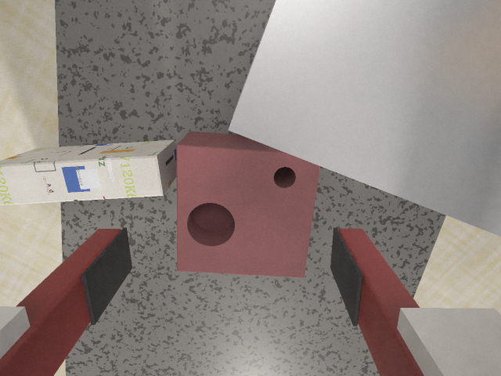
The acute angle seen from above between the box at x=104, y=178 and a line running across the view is 3 deg.
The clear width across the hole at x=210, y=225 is 0.024 m.
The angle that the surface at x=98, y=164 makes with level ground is 2 deg.
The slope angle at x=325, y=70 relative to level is 0 deg.
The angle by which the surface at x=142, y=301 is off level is 0 deg.
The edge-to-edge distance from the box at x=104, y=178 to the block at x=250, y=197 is 0.006 m.
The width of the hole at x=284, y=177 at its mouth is 0.011 m.
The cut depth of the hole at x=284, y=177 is 0.021 m.
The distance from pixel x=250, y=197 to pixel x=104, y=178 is 0.070 m.
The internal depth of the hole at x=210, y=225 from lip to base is 0.017 m.
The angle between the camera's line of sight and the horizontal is 71 deg.
